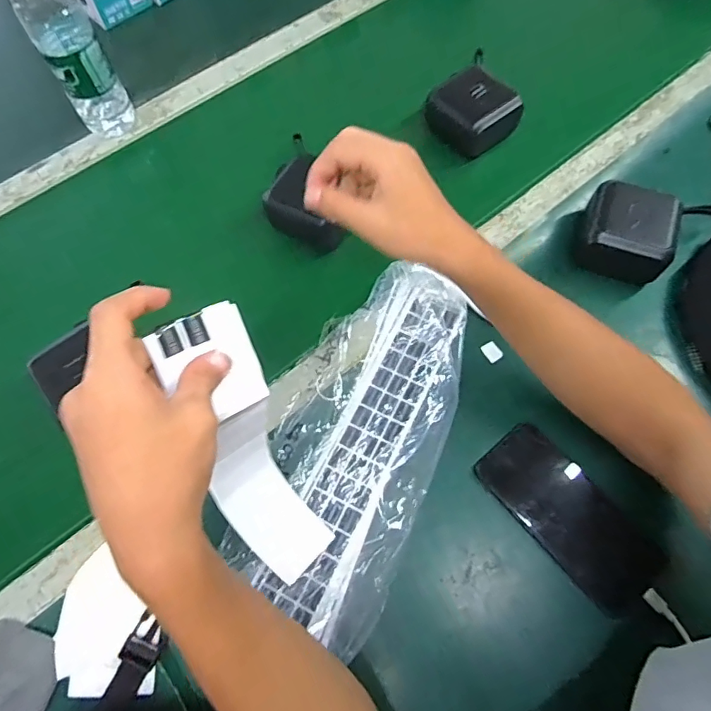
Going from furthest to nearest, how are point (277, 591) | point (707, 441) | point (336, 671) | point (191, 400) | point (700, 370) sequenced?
point (700, 370), point (277, 591), point (707, 441), point (336, 671), point (191, 400)

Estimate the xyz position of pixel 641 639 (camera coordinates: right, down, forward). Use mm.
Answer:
(229, 227, 391)

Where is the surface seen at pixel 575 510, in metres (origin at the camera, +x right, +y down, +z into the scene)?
(0.195, 0.137, 0.432)

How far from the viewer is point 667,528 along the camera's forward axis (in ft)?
1.344

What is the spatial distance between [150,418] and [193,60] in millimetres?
803

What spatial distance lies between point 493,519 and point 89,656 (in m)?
0.359

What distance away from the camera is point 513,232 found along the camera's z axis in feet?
1.838

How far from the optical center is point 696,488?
353mm

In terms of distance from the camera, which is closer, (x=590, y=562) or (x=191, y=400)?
(x=191, y=400)

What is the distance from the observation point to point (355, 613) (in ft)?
1.285

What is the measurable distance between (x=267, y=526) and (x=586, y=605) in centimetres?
27.3

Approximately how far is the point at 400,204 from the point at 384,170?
1.13 inches

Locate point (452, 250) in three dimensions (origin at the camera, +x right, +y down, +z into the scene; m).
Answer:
(0.072, -0.078, 0.363)

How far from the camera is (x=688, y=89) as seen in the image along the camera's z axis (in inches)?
25.30

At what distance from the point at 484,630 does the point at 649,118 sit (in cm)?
64.3

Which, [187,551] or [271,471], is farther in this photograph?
[271,471]

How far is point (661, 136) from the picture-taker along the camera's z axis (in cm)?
61.5

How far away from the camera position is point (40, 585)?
0.427 meters

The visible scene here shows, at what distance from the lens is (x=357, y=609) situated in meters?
0.393

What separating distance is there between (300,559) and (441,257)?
27.0cm

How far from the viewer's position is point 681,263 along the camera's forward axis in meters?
0.521

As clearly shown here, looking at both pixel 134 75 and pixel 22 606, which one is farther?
pixel 134 75

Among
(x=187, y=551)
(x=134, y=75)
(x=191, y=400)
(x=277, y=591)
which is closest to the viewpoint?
(x=187, y=551)
